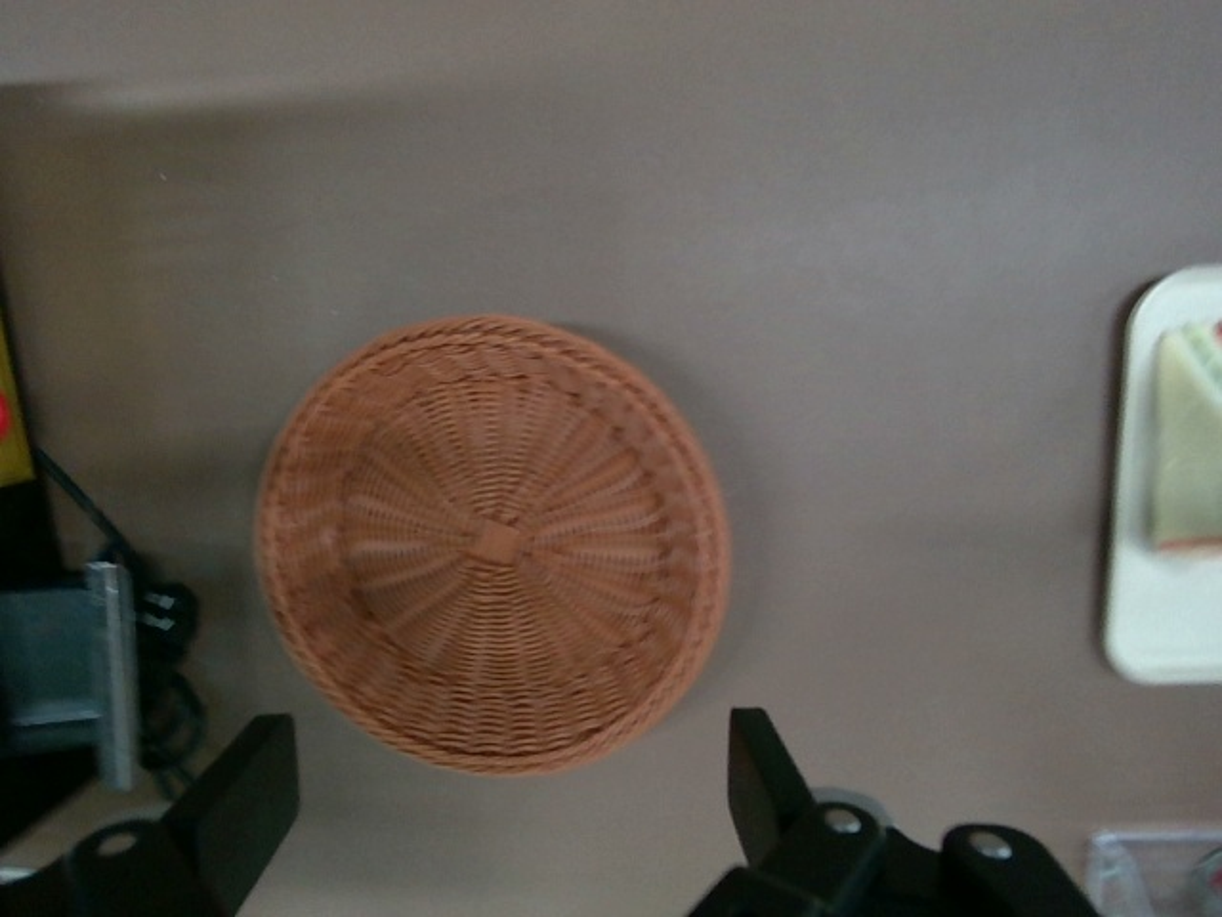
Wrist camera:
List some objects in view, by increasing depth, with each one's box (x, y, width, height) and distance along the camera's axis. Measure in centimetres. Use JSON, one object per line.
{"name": "white rectangular tray", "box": [1104, 266, 118, 418], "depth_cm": 48.5}
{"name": "yellow emergency stop box", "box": [0, 315, 34, 172], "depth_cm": 48.7}
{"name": "brown wicker basket", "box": [258, 317, 471, 457], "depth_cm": 49.1}

